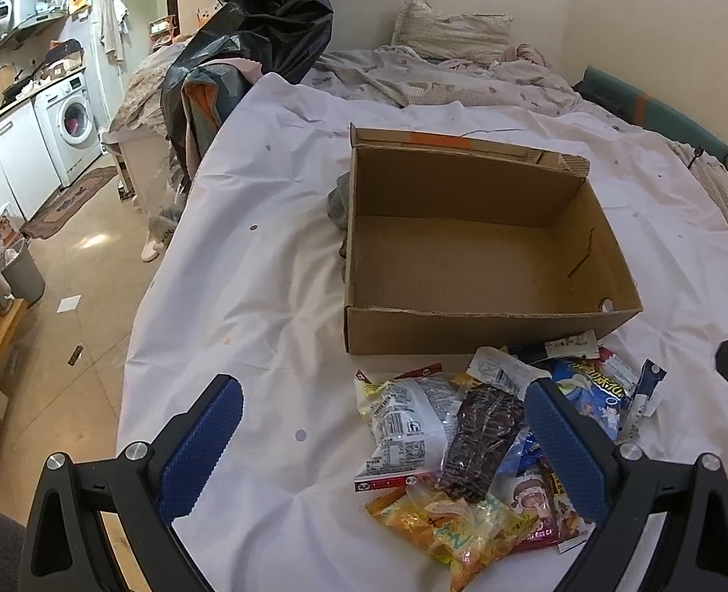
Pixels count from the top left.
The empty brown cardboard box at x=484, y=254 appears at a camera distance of 38.3 centimeters.
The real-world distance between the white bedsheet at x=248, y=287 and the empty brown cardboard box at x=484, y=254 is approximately 27.7 centimeters.
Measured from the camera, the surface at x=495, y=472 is 19.5 centimeters away.
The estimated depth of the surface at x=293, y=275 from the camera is 38.4 centimeters.
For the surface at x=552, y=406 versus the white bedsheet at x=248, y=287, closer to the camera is the surface at x=552, y=406.
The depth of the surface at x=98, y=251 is 118.8 centimeters.
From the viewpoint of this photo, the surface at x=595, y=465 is 5.9 centimeters away.
